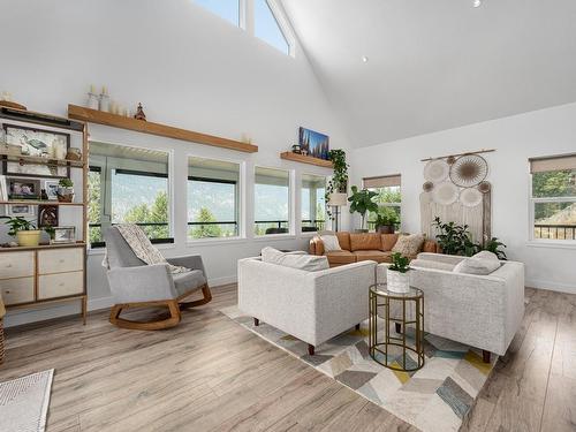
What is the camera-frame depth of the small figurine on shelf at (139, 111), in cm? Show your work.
Opposite edges: (140, 102), (140, 120)
True size across the view ≈ 22.2 cm
Size in the image = 120 − 102 = 18 px
Focal length ≈ 270 px
Distance = focal length × true size ÷ size in the image = 270 × 22.2 ÷ 18 = 333.0 cm
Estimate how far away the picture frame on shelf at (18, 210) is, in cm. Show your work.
Opposite edges: (6, 210), (35, 210)
True size across the view ≈ 29.4 cm
Size in the image = 35 − 6 = 29 px
Distance = focal length × true size ÷ size in the image = 270 × 29.4 ÷ 29 = 273.7 cm
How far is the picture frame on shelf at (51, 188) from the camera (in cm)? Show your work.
Opposite edges: (51, 179), (51, 200)
True size across the view ≈ 21.6 cm
Size in the image = 200 − 179 = 21 px
Distance = focal length × true size ÷ size in the image = 270 × 21.6 ÷ 21 = 277.7 cm
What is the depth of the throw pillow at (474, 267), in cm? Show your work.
Opposite edges: (456, 265), (498, 268)
True size across the view ≈ 33.2 cm
Size in the image = √((498 − 456)² + (268 − 265)²) = 42 px
Distance = focal length × true size ÷ size in the image = 270 × 33.2 ÷ 42 = 213.4 cm
